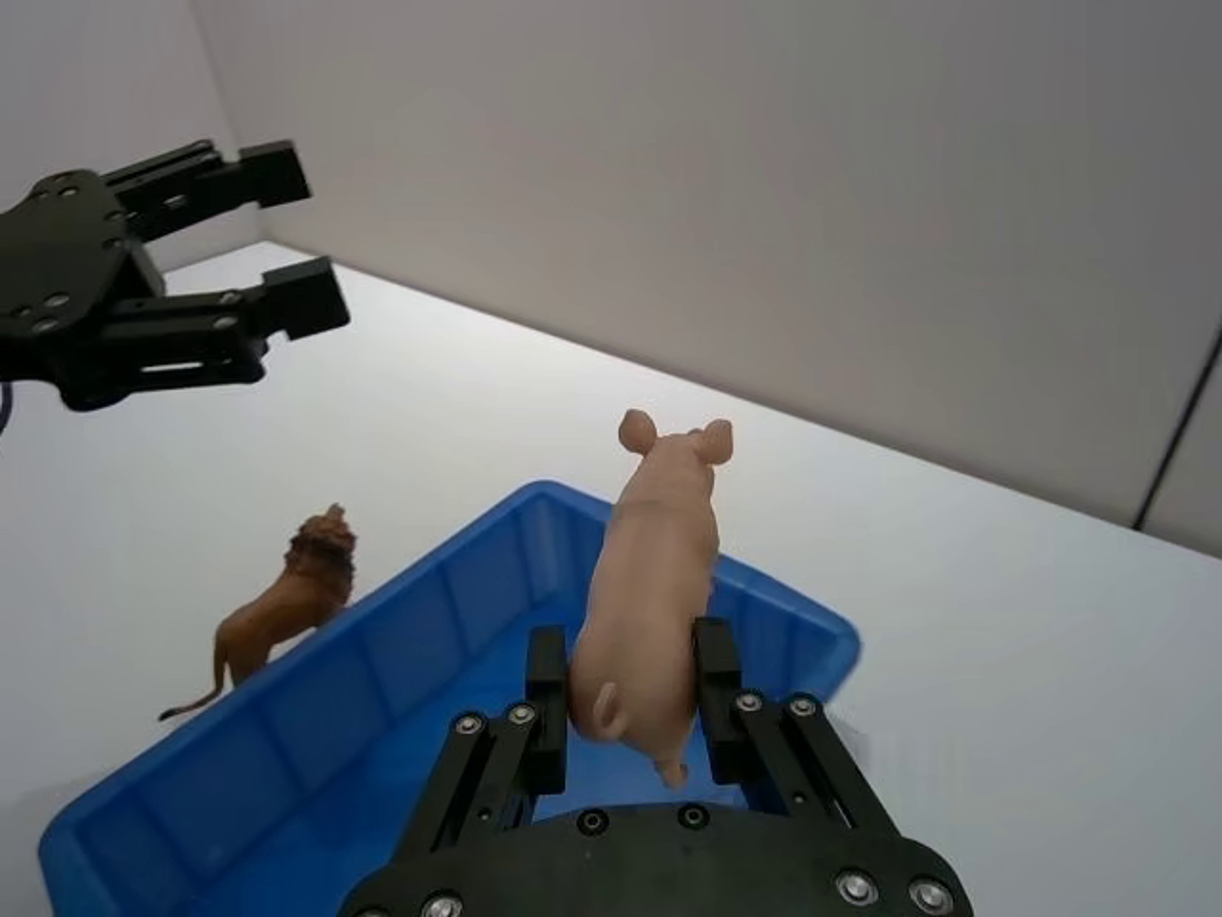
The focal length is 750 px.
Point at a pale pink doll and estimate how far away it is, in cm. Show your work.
Position in the image: (650, 575)
Edge pixels: (590, 586), (707, 604)
Apparent span = √((707 − 590)² + (604 − 586)²) = 118 px
Actual span ≈ 2.7 cm
Depth = focal length × actual span ÷ apparent span = 750 × 2.7 ÷ 118 = 17.2 cm
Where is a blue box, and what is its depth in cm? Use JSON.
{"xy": [384, 652], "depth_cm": 32.7}
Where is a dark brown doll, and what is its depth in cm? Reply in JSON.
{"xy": [289, 608], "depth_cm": 35.4}
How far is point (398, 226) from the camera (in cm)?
74.5
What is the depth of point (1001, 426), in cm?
45.8
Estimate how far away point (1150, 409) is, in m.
0.399
